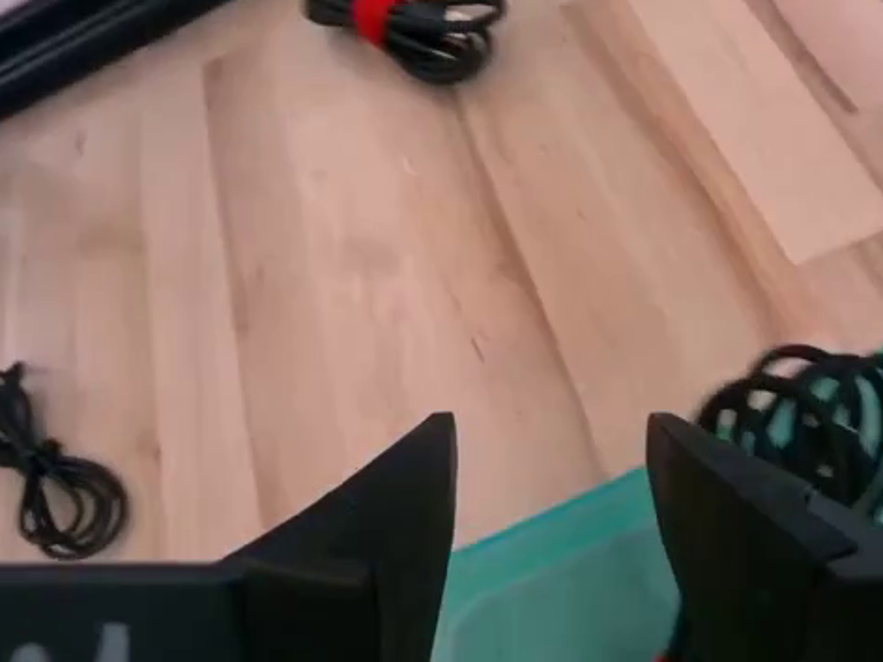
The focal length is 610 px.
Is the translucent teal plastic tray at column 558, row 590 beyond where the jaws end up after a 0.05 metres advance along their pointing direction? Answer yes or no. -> yes
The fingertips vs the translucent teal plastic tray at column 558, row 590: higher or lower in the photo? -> higher
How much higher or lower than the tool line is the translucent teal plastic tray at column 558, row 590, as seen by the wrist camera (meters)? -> 0.098 metres down
